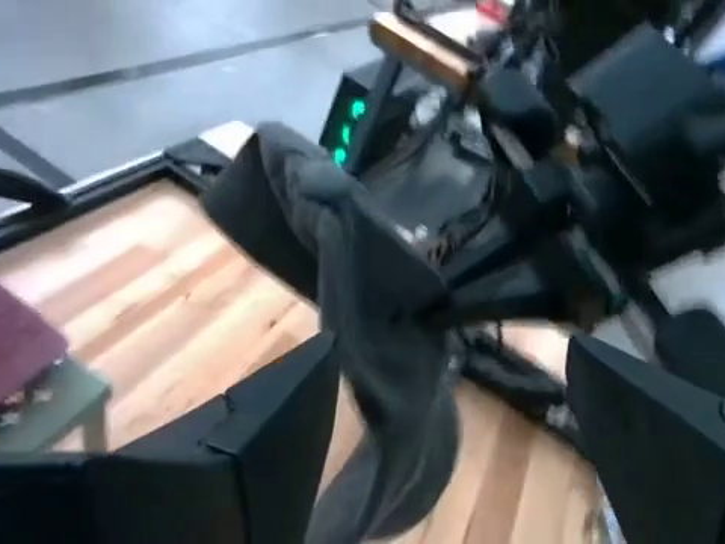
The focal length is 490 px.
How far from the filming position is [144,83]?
7.658 ft

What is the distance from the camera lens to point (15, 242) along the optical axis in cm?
48.5

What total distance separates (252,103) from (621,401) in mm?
2695

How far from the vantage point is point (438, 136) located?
272.4cm

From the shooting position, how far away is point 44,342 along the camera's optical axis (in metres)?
0.239

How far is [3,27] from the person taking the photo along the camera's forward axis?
7.404 feet

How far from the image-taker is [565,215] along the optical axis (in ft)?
0.702

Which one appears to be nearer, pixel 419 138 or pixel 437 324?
pixel 437 324

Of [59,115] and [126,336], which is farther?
[59,115]

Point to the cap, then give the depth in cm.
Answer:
(379,340), 20.6 cm

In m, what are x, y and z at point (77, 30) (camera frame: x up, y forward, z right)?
(1.152, 2.456, -1.352)

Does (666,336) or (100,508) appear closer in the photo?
(100,508)

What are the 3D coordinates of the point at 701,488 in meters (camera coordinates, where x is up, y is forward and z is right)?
(-0.028, 0.059, 0.044)

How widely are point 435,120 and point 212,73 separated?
1192 mm

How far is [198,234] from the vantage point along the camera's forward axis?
582 mm

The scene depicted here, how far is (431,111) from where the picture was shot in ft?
8.214

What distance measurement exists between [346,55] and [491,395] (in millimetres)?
3375

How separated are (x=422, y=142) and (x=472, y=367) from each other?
83.88 inches
